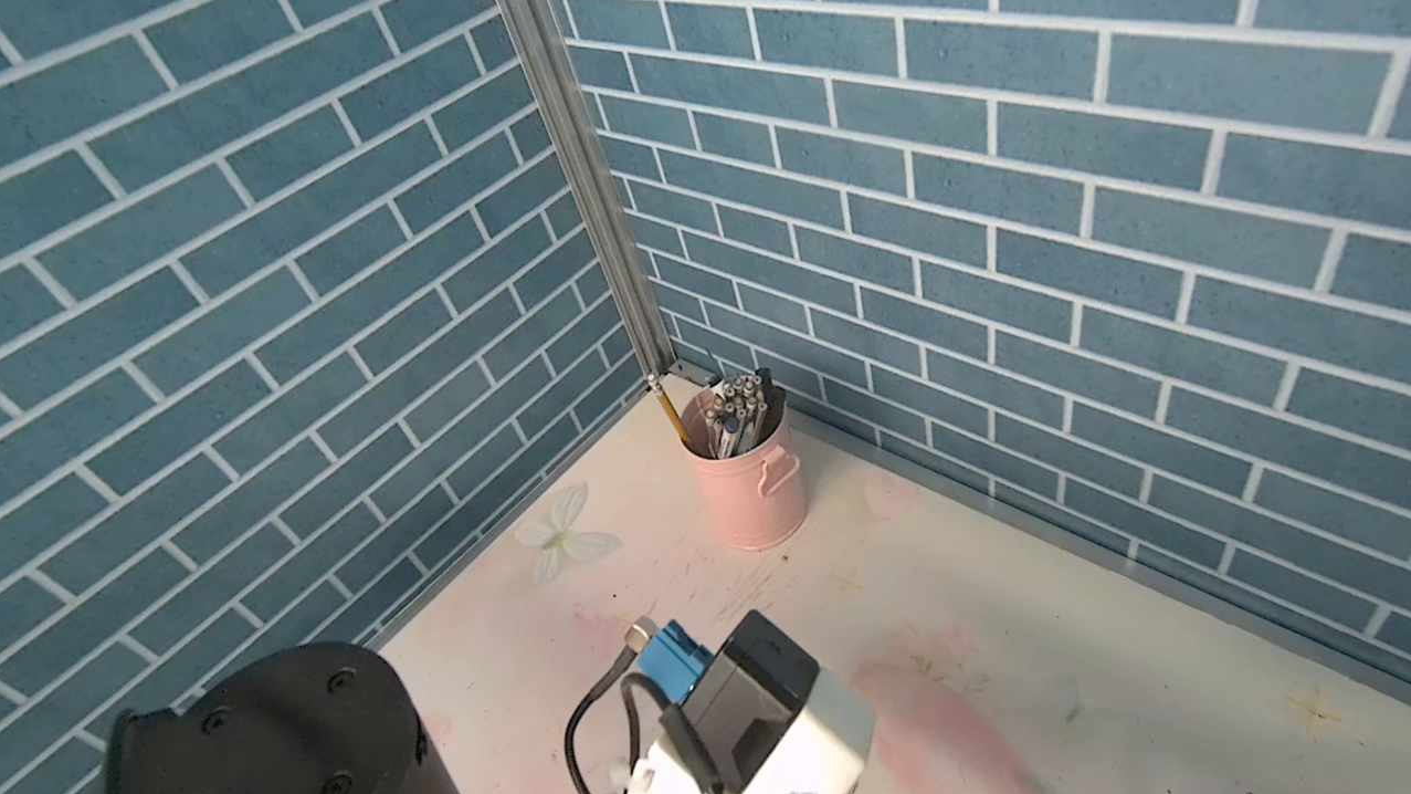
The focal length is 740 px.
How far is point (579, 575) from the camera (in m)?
0.692
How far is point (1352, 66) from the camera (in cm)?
33.0
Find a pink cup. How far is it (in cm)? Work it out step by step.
Pixel: (754, 493)
Opposite edges: (706, 505), (799, 474)
Apparent span = √((799 - 706)² + (505 - 474)²) = 98 px
Physical span ≈ 8.3 cm
Distance = focal length × physical span / apparent span = 740 × 8.3 / 98 = 62.7 cm
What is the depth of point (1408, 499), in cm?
43.2
